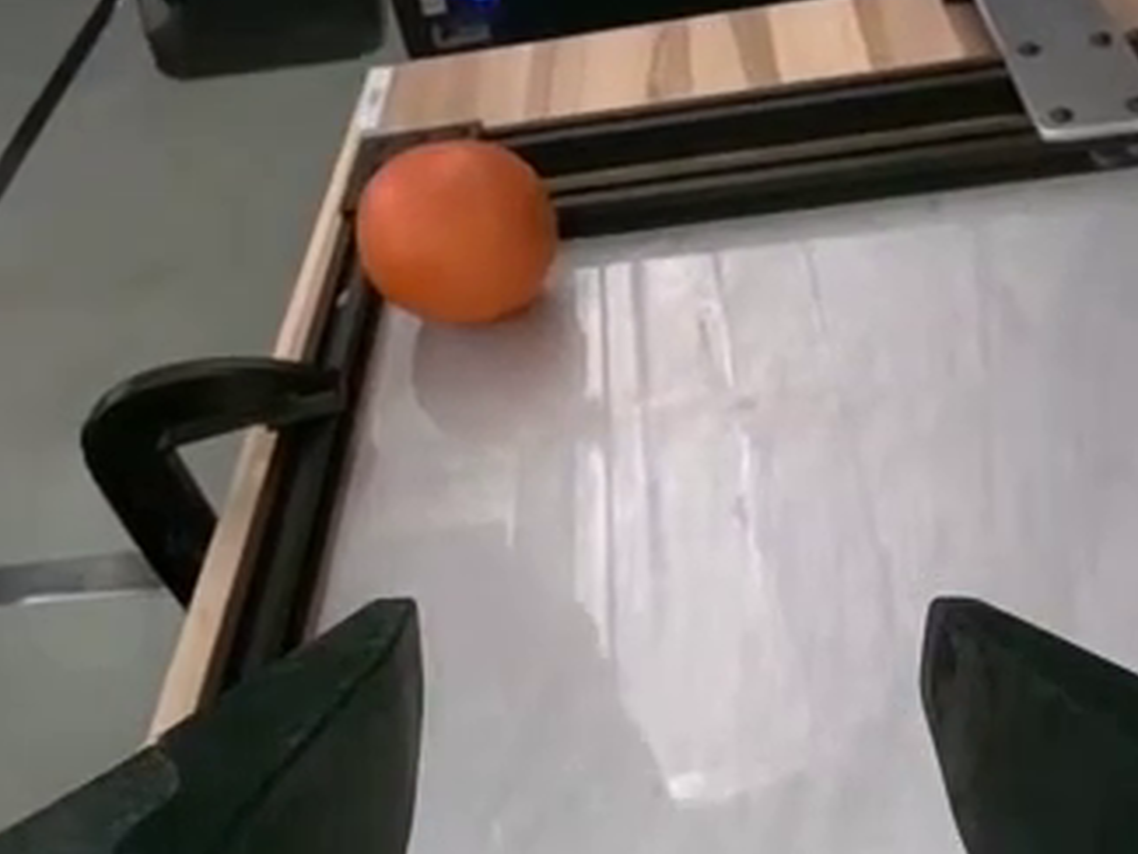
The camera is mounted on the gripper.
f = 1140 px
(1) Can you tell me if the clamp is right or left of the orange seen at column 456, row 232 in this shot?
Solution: left
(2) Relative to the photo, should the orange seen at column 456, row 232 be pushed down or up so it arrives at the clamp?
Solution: down
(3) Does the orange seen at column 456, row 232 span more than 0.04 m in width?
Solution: Yes
